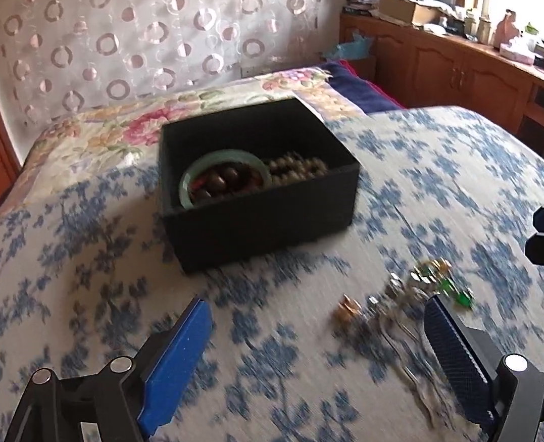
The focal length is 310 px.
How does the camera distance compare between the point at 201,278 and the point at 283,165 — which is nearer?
the point at 201,278

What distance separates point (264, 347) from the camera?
0.549 feet

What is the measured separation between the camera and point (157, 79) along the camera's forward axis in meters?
1.81

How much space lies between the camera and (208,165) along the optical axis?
247mm

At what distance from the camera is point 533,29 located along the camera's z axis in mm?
881

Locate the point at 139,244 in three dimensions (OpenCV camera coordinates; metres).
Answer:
(-0.107, 0.019, 0.234)

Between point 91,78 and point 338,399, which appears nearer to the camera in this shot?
point 338,399

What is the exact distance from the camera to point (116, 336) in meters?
0.18

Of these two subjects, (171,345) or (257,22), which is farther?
(257,22)

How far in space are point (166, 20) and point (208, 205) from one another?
1.98 m

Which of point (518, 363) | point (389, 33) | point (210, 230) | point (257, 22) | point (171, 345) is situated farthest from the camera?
point (257, 22)

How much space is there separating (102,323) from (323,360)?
0.485 ft

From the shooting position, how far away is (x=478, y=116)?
36.9 cm

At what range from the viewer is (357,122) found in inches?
13.80

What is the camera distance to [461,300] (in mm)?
170

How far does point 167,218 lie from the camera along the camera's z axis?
0.17 meters

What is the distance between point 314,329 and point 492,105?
1415 mm

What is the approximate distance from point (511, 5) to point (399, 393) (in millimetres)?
2090

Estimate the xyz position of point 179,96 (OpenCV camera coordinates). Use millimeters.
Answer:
(-409, -523, 1217)

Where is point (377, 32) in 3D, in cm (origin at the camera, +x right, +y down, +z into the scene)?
(61.9, -118.7, 160.4)

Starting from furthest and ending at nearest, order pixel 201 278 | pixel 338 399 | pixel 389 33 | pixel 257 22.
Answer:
pixel 257 22 > pixel 389 33 > pixel 201 278 > pixel 338 399

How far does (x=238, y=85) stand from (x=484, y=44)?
4.302 feet

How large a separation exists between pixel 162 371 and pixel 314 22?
229.8 cm
